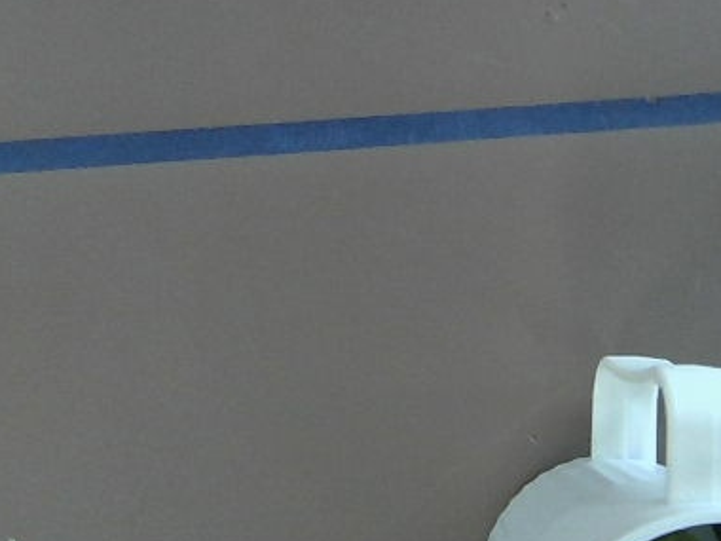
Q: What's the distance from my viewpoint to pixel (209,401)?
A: Approx. 0.267m
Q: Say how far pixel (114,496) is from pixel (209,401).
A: Approx. 0.038m
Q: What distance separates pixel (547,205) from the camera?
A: Approx. 0.266m
